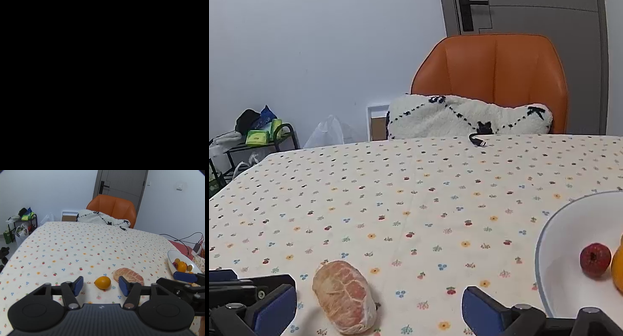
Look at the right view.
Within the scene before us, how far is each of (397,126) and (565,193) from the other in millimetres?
626

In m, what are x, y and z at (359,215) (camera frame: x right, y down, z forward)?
(-0.059, 0.049, 0.325)

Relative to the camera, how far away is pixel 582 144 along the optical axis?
1.440 ft

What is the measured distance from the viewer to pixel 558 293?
6.76 inches

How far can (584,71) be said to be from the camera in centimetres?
147.6

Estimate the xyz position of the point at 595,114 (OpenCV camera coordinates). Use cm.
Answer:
(101.0, -32.9, 156.1)

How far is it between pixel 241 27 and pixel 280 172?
168.5cm

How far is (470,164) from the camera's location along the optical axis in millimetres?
408

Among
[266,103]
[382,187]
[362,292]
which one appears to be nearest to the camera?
[362,292]

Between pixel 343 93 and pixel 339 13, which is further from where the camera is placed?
pixel 343 93

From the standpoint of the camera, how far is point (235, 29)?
63.92 inches

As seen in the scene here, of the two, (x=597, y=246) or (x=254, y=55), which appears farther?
(x=254, y=55)

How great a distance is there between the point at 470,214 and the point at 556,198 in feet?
0.32

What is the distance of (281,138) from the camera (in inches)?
68.85

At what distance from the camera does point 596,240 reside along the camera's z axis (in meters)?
0.22

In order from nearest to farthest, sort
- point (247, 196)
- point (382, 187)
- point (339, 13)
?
1. point (382, 187)
2. point (247, 196)
3. point (339, 13)

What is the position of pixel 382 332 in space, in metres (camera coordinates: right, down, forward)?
(-0.020, 0.107, 0.186)

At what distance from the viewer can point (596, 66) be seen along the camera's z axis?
4.750 ft

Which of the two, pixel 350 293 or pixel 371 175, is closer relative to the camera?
pixel 350 293

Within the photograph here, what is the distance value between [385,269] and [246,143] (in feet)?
5.76

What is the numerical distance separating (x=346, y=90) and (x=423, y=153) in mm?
1393

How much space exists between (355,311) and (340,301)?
1.4 centimetres

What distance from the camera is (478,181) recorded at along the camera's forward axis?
1.184 ft
